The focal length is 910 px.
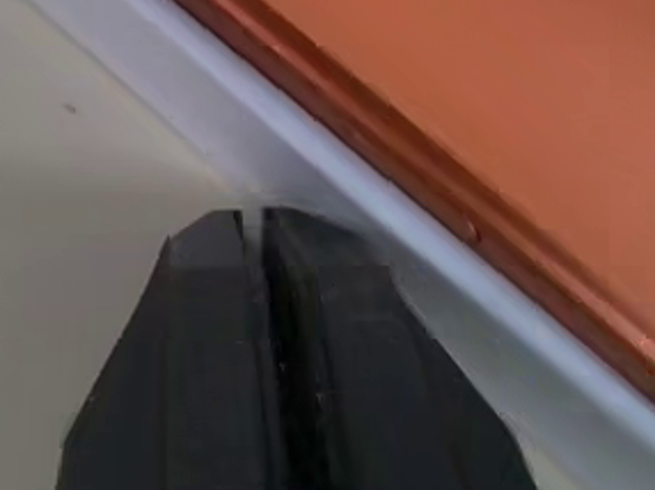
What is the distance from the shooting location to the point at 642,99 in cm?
10.1

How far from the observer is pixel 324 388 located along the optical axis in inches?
2.65

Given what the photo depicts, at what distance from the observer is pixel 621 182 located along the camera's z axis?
0.316ft

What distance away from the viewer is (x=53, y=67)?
0.10m

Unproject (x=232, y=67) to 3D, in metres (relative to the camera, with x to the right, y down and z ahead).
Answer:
(-0.010, -0.018, 0.092)

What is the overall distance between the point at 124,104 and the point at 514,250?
4.6 centimetres

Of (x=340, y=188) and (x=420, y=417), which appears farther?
(x=340, y=188)

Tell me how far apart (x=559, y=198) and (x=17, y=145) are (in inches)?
2.30

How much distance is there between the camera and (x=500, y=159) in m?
0.09

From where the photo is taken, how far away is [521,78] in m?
0.10

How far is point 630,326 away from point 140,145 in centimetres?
5.4

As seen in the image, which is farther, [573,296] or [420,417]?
[573,296]

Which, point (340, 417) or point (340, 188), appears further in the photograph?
point (340, 188)

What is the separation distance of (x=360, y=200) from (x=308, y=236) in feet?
0.03

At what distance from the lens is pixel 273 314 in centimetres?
7.5

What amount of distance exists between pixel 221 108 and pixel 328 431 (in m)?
0.04

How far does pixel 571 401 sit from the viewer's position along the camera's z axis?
93mm

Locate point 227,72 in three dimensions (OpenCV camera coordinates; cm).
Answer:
(-1.0, -1.8, 9.1)

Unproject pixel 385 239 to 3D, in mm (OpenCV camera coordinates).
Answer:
(5, -1, 88)

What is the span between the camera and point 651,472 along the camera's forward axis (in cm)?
9.3
